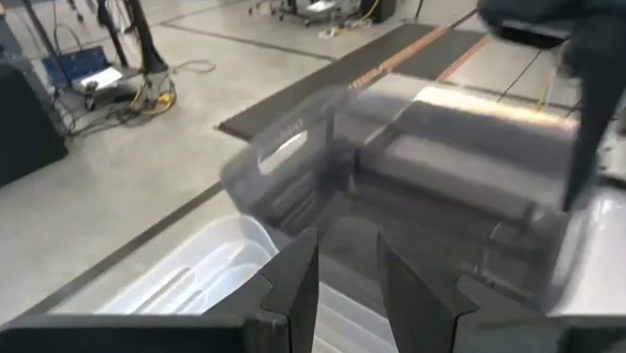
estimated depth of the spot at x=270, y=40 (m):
3.78
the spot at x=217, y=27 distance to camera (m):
4.31
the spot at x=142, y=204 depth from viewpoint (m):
1.81
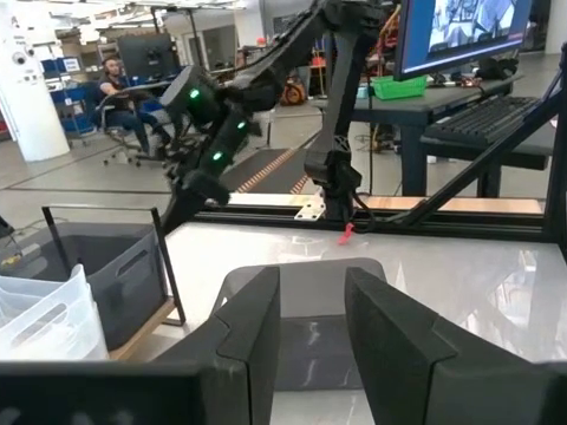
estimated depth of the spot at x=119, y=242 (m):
0.53
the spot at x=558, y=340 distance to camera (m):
0.43
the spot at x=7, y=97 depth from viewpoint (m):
4.65
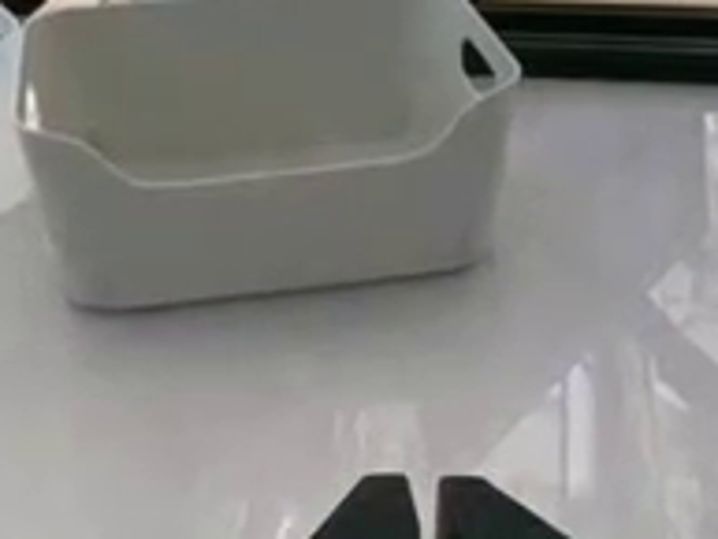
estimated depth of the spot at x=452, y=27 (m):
0.55
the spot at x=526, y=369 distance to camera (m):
0.44
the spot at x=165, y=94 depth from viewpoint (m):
0.56
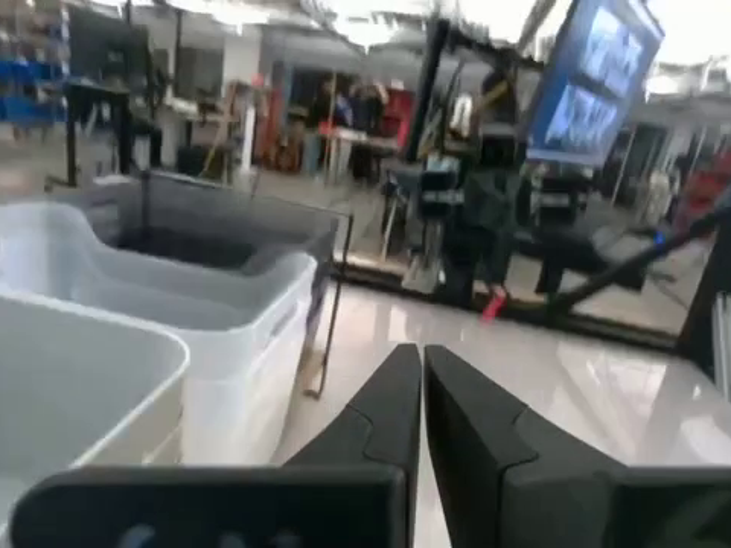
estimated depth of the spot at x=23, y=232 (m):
0.32
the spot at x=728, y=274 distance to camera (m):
0.67
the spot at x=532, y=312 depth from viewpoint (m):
0.61
